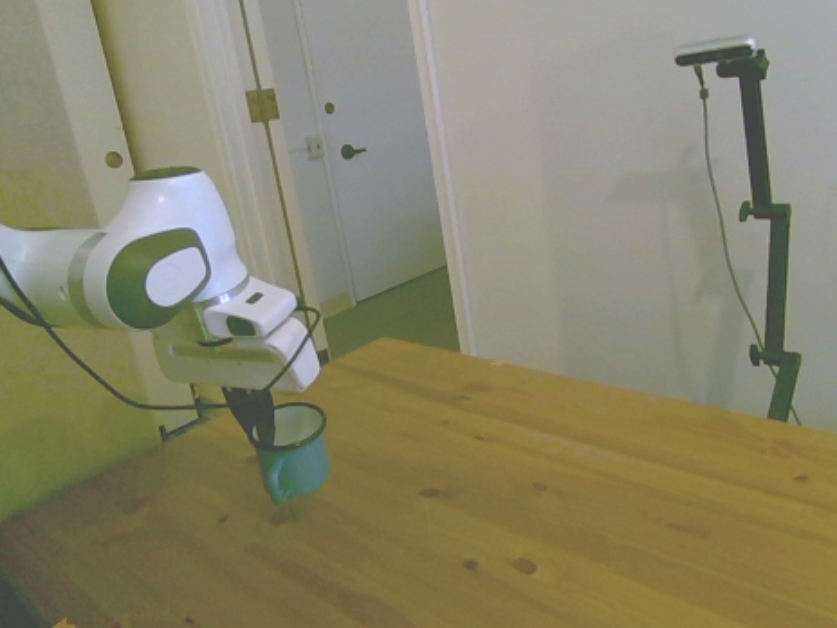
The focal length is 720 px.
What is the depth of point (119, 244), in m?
0.63
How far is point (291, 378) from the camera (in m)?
0.76
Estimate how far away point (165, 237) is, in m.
0.66
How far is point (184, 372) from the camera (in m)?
0.82
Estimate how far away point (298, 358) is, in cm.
75.8
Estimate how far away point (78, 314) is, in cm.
64.9
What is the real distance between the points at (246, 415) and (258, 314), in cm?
16.5
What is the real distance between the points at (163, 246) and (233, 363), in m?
0.19
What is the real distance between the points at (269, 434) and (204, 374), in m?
0.10
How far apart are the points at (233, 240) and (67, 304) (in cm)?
16.4
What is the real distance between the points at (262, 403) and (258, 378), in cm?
5.4
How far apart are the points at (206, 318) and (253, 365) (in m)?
0.08
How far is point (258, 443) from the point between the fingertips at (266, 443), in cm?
1.2
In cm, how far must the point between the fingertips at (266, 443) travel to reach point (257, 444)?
1.2
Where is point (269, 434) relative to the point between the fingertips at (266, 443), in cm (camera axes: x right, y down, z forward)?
0.8, -1.4, -1.1
